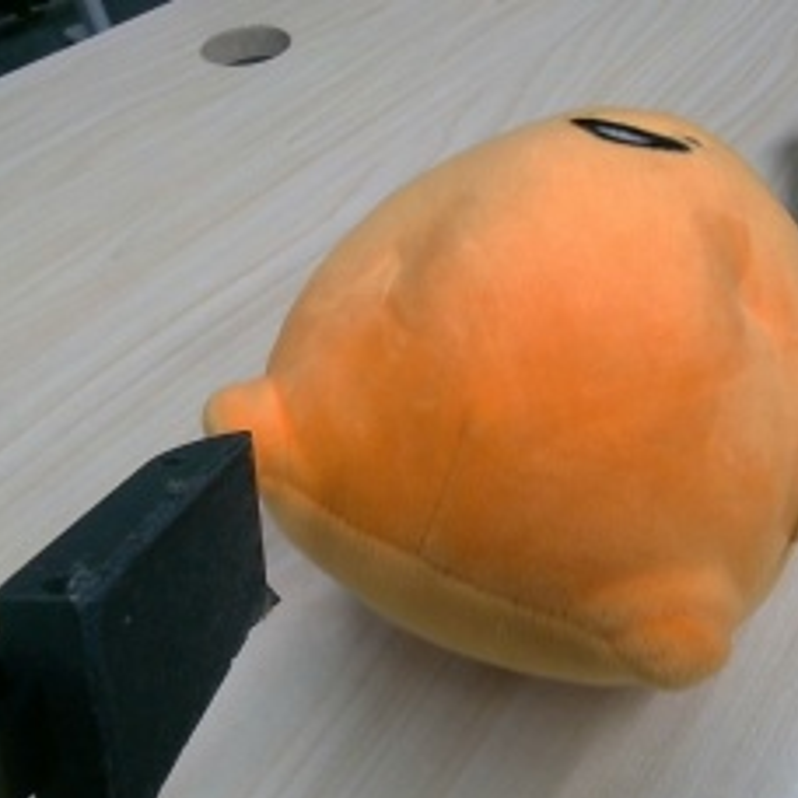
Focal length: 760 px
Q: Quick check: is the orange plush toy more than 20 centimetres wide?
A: No
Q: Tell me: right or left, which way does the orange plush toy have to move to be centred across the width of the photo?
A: Left
